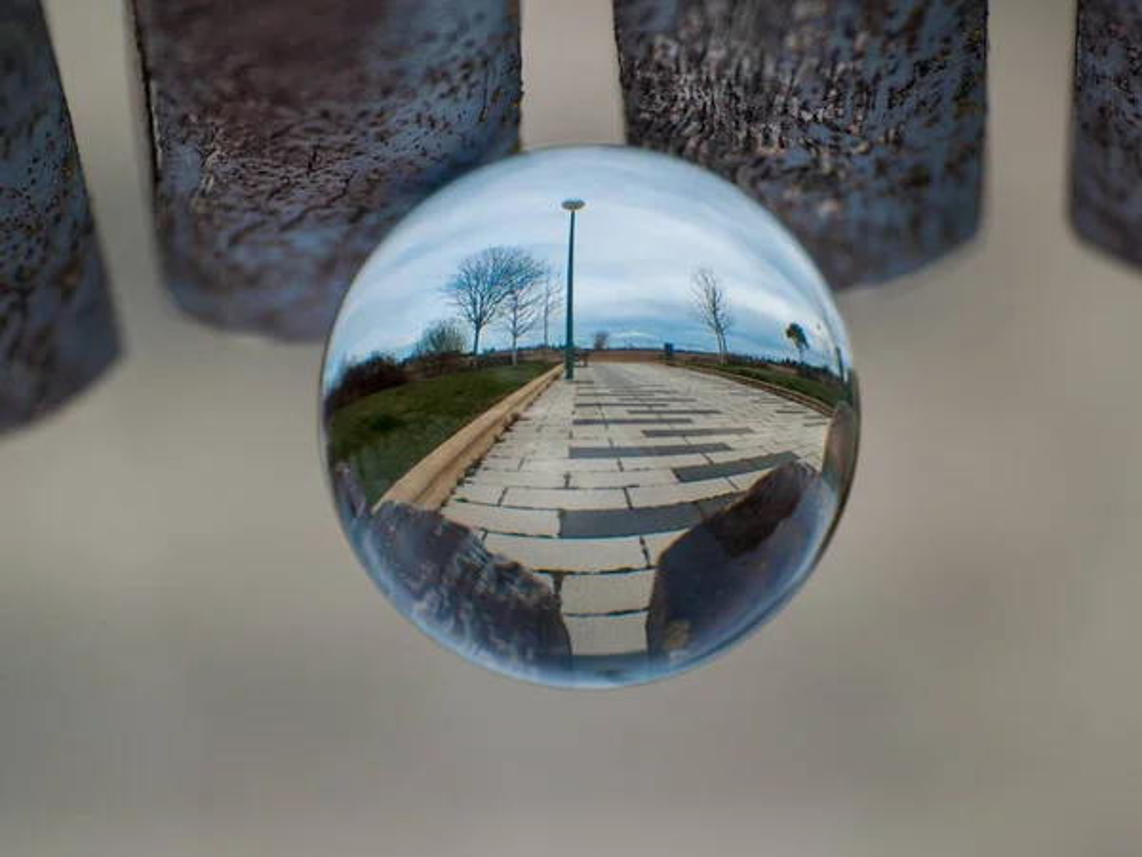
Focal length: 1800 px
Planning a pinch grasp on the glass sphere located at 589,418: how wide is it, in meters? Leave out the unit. 0.080
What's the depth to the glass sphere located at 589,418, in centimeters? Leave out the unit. 26.0
